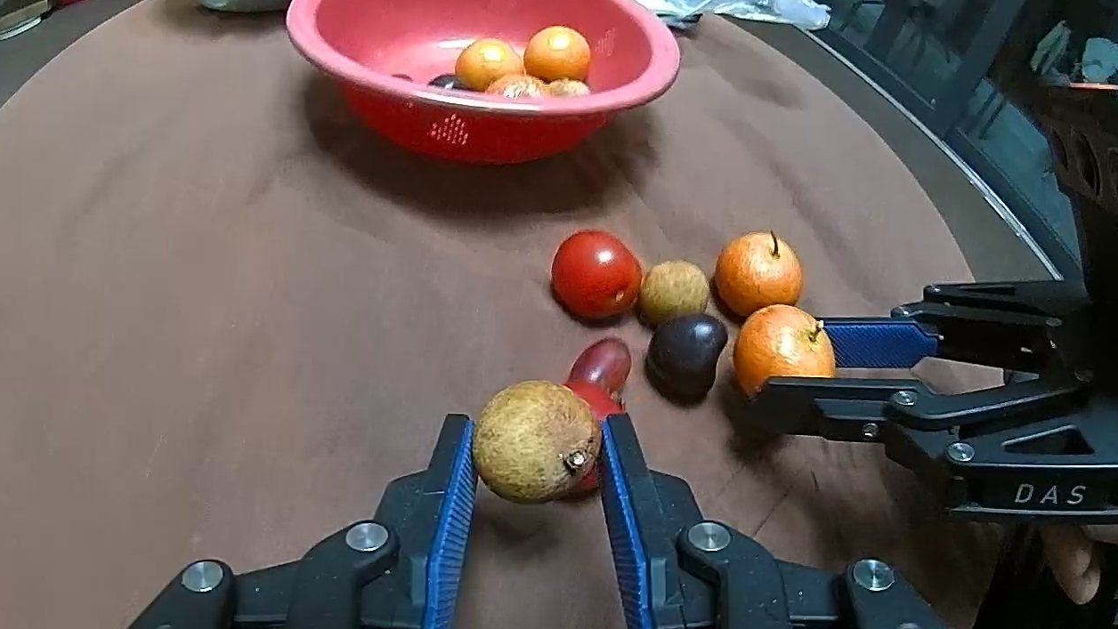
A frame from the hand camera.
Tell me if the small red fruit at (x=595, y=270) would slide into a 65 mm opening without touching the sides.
Yes.
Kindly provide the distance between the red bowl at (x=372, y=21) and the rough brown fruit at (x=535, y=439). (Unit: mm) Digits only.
295
